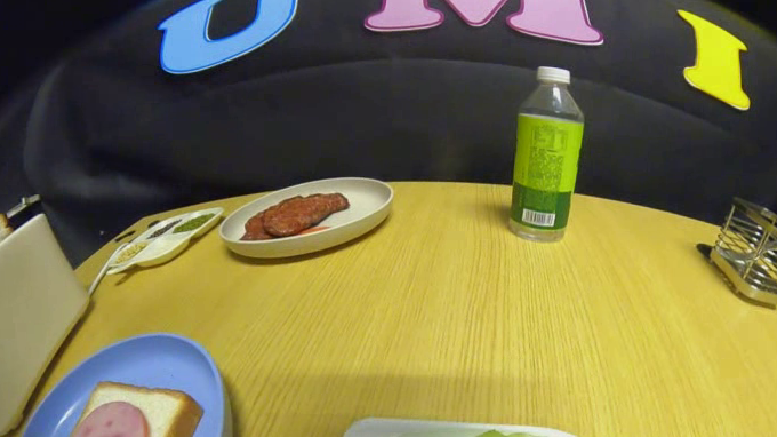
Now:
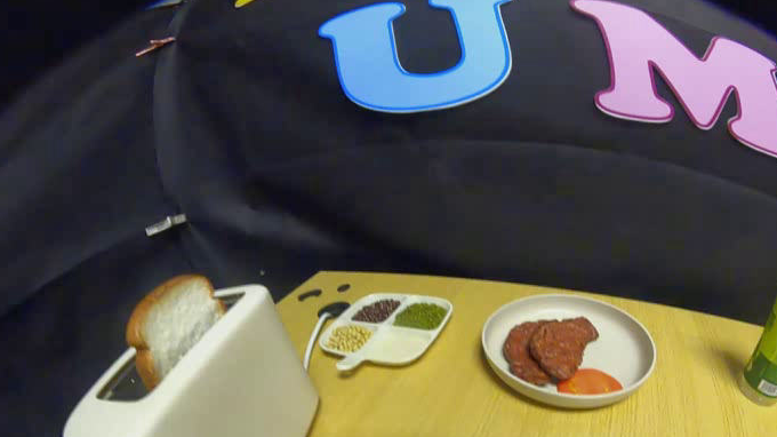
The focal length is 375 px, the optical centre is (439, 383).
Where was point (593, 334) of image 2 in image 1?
[341, 204]
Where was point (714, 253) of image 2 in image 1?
[499, 127]
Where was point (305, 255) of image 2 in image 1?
[129, 205]
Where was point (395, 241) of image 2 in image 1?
[195, 173]
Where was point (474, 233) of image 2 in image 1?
[257, 150]
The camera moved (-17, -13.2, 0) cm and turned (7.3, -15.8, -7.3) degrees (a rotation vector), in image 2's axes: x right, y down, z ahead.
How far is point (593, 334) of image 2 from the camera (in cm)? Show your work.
Same point in image 1: (341, 204)
Lens distortion: too large to triangulate
Estimated depth ≈ 44.4 cm
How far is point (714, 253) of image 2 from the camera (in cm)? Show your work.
Same point in image 1: (499, 127)
Lens distortion: too large to triangulate
Estimated depth ≈ 44.1 cm
